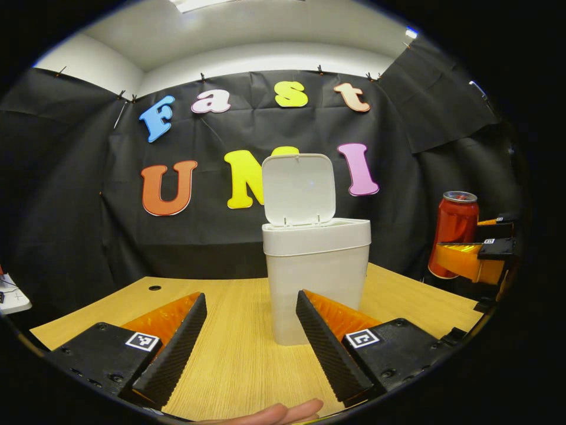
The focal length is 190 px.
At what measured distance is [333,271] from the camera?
0.965 feet

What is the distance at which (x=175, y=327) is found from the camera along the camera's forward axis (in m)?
0.077

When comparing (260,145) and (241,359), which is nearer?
(241,359)

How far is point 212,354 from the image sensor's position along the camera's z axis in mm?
270

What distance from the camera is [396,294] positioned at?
1.608 ft

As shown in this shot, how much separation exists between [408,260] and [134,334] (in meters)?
1.061

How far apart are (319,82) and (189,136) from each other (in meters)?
0.912

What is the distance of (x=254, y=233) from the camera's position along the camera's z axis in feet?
2.571

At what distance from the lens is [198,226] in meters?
0.742

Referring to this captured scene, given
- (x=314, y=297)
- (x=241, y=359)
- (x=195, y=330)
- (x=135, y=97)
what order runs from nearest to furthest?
(x=195, y=330) < (x=314, y=297) < (x=241, y=359) < (x=135, y=97)

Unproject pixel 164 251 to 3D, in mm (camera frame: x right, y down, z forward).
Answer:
(-514, 197, 695)

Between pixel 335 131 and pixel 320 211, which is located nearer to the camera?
pixel 320 211

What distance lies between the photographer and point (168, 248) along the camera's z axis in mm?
701

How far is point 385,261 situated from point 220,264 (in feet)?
2.602

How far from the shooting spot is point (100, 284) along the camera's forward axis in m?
0.477

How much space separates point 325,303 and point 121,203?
3.114ft

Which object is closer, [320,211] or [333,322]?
[333,322]

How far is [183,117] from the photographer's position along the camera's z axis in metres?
0.765

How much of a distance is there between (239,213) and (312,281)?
0.557 meters

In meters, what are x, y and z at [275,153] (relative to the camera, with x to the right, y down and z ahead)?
(-0.027, -0.308, 0.836)

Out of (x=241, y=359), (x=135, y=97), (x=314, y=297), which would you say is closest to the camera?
(x=314, y=297)

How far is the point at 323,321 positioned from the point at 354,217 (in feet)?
2.757

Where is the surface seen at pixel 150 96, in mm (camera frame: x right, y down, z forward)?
(-748, -823, 718)
